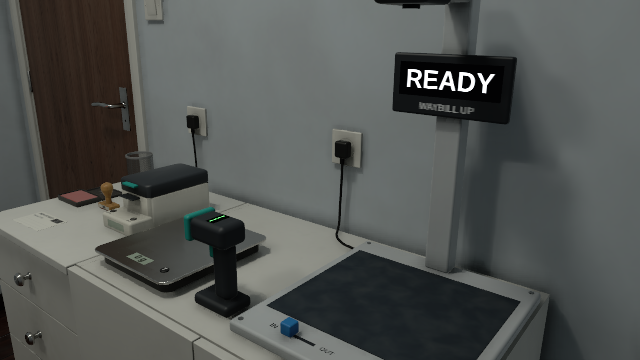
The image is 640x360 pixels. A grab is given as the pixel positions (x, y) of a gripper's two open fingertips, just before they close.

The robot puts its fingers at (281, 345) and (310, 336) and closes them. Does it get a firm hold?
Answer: No

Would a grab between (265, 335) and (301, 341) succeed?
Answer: No

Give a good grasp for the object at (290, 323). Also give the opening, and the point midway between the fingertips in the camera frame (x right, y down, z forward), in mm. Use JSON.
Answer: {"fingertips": [[275, 335], [303, 327]], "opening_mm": 47, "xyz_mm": [-47, 236, 777]}

